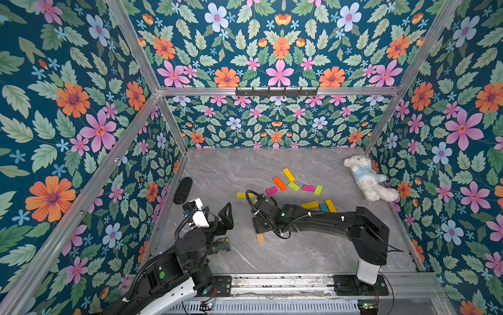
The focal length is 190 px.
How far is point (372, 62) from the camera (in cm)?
86.4
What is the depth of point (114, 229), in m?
0.719
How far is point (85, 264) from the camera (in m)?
0.605
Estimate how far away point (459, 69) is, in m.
0.679
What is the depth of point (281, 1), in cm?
68.8
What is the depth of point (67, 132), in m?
0.550
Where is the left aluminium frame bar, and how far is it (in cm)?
(52, 246), 47.7 cm
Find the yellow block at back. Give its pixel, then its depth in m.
(288, 173), 1.093 m
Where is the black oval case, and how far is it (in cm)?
(183, 189), 100.8 cm
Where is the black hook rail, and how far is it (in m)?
(301, 92), 0.933 m
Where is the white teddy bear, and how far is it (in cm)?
(363, 171), 99.2 cm
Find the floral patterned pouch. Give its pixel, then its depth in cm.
(224, 245), 83.4 cm
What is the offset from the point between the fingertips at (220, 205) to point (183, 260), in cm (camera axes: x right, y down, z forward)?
-4.3, 9.5, -19.9
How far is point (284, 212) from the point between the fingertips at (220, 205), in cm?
22.8
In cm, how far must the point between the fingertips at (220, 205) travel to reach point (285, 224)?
24.0
